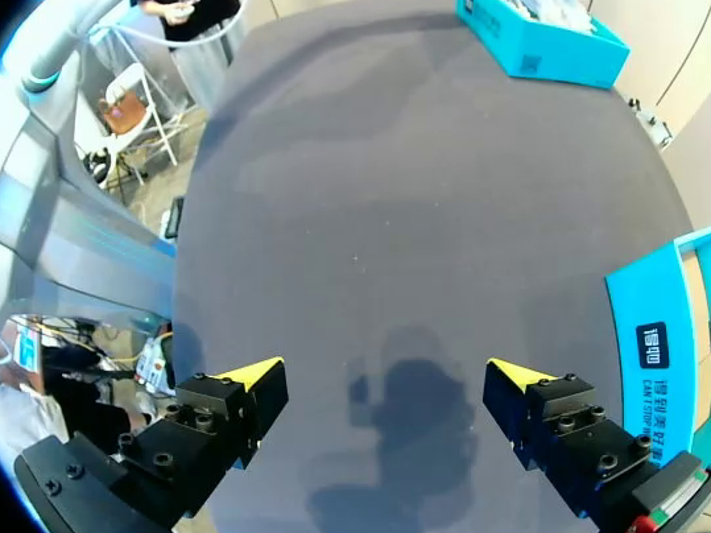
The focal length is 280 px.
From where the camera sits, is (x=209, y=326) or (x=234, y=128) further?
(x=234, y=128)

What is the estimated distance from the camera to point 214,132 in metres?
0.483

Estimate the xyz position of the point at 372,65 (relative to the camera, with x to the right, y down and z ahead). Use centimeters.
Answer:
(2.3, -40.2, 45.0)

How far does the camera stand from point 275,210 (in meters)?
0.387

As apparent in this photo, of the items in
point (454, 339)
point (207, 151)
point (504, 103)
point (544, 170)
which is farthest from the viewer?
point (207, 151)

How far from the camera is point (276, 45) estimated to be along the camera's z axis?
1.851 feet

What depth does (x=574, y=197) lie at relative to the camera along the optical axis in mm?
301

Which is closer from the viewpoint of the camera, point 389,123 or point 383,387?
point 383,387

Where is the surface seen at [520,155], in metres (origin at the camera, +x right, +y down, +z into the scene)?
(0.241, -0.167, 0.336)

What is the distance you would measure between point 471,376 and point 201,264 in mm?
411

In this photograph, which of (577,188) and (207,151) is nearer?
(577,188)

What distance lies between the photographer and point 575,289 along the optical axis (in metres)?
0.270

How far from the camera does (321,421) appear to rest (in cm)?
29.5

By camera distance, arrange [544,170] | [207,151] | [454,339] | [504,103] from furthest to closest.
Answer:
[207,151]
[504,103]
[544,170]
[454,339]

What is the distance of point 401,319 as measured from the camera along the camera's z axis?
1.016ft

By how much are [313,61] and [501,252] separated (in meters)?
0.557

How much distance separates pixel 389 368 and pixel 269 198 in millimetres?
290

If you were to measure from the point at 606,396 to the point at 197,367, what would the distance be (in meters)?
0.574

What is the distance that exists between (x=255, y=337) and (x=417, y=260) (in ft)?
0.752

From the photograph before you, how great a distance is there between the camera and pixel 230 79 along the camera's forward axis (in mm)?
549

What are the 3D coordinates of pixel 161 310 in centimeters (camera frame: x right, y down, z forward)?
(-59.8, 13.4, 69.2)

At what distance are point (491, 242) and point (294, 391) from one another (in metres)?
0.304

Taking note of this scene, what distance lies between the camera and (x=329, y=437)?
28.7cm
